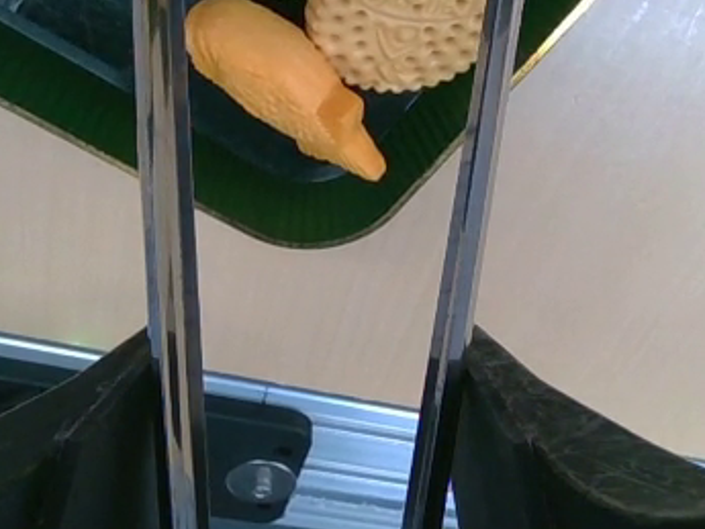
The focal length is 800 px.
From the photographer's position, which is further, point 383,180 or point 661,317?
point 661,317

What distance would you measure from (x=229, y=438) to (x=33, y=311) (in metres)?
0.094

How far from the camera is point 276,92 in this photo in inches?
7.59

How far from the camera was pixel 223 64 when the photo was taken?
0.191 metres

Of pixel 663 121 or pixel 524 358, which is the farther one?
pixel 524 358

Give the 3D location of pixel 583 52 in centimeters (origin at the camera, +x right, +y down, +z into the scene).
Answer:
(6.5, -6.0, 22.3)

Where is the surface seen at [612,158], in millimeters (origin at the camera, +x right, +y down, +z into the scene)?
(80, -33, 245)

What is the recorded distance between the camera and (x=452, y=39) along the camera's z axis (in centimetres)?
19.9

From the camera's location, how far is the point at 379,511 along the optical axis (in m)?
0.366

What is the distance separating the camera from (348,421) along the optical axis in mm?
327

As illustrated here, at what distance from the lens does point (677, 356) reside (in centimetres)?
30.4

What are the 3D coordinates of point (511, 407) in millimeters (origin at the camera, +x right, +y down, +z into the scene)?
(19, 17, 97)

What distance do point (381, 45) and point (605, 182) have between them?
3.75 inches

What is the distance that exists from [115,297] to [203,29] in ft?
0.403

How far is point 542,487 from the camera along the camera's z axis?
0.073 meters

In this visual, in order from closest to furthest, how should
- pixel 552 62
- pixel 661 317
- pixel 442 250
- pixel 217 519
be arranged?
pixel 552 62 → pixel 442 250 → pixel 661 317 → pixel 217 519

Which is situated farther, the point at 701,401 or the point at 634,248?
the point at 701,401

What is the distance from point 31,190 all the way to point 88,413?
0.175m

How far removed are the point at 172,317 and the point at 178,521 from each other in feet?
0.097

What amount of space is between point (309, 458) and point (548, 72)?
195 millimetres

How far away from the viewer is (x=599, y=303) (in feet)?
0.935

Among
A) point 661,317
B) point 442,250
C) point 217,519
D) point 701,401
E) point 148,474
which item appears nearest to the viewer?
point 148,474

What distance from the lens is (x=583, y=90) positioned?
0.756 ft
